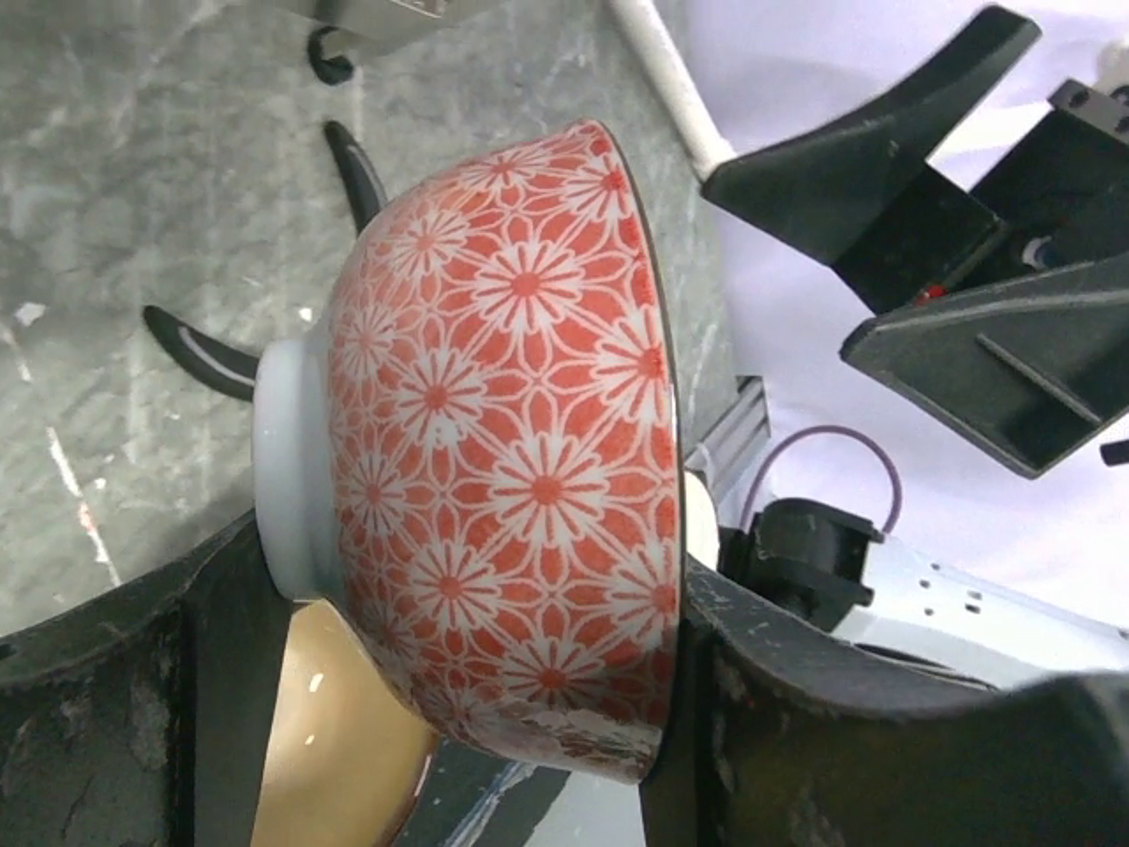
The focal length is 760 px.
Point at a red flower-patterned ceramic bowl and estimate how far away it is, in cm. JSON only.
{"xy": [466, 422], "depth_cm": 9.3}
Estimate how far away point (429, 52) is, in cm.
39.1
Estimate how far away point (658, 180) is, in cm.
60.6
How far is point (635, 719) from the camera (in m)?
0.098
